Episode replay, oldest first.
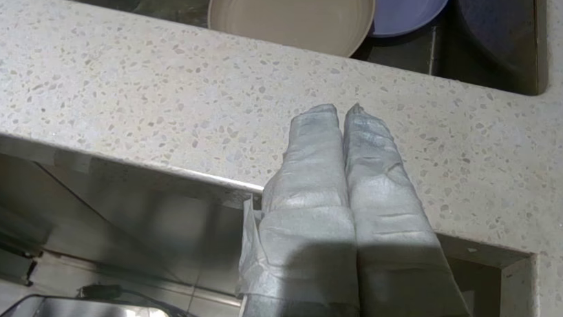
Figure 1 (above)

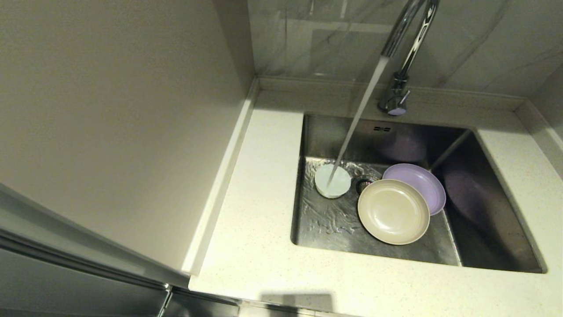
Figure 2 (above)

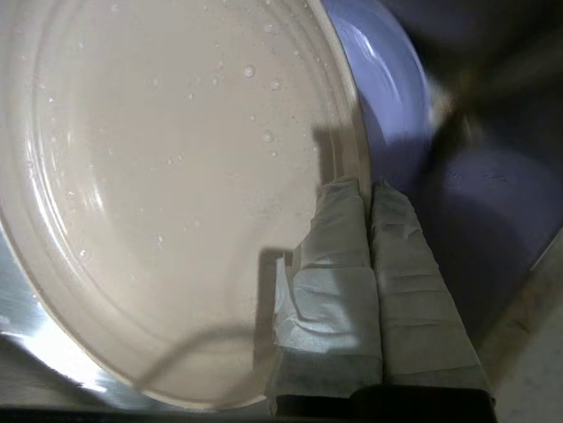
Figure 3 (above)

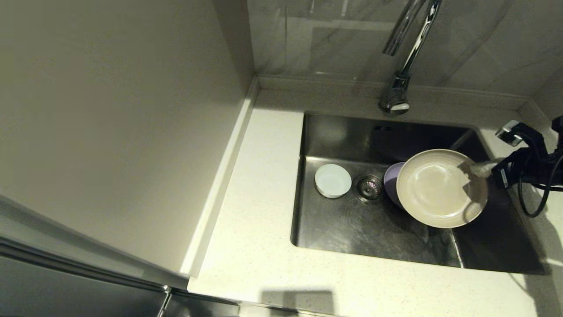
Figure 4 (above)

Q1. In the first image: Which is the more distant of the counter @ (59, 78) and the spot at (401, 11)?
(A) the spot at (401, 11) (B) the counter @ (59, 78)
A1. A

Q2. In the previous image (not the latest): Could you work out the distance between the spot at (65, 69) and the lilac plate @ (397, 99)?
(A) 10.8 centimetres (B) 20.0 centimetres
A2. B

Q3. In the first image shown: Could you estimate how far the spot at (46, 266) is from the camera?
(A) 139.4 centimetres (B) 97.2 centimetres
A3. B

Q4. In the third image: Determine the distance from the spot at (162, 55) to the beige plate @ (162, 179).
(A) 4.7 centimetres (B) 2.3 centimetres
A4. A

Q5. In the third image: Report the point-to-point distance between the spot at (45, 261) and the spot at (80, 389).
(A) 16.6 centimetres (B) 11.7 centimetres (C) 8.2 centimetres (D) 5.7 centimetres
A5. A

